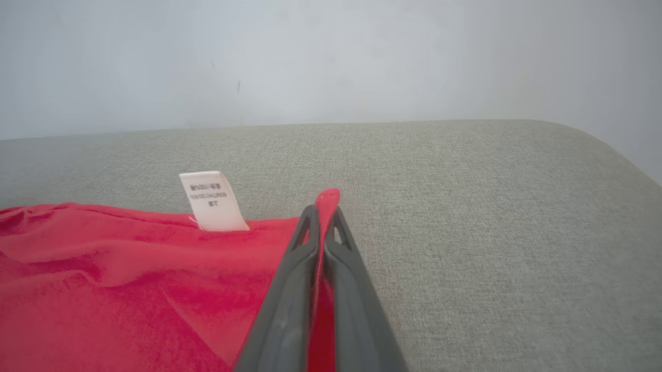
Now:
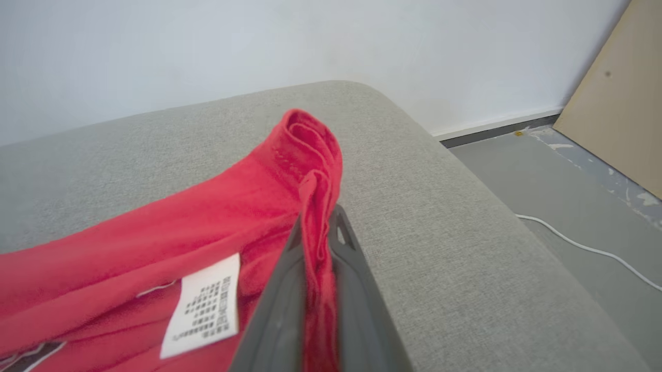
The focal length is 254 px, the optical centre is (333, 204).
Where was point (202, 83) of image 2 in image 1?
[383, 79]
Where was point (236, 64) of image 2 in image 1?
[427, 62]
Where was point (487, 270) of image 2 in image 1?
out of view
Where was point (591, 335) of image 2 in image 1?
out of view
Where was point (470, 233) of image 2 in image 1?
out of view
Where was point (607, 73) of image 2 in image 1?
out of view
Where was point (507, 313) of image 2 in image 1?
out of view
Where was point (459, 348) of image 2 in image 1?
out of view
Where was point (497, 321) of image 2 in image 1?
out of view
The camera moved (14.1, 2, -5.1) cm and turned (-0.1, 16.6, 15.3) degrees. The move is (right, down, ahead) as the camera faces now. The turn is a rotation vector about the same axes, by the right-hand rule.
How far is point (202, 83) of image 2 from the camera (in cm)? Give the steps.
Match in image 1: (383, 79)
Lens distortion: small
Corrected for the turn = (383, 79) rotated by (0.1, -16.6, -15.3) degrees = (275, 79)
Shift in x = 275 − 202 = 73 px
Pixels from centre = 275 − 333 = -58 px
Depth = (focal length × move right − pixels from centre × move ahead) ÷ shift = (254 × 14.1 − (-58) × (-5.1)) ÷ 73 = (3581.4 − 295.8) ÷ 73 = 3285.6 ÷ 73 = 45.0 cm
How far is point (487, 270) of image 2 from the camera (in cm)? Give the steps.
Match in image 1: out of view, so can't triangulate
Depth ≈ 17.5 cm
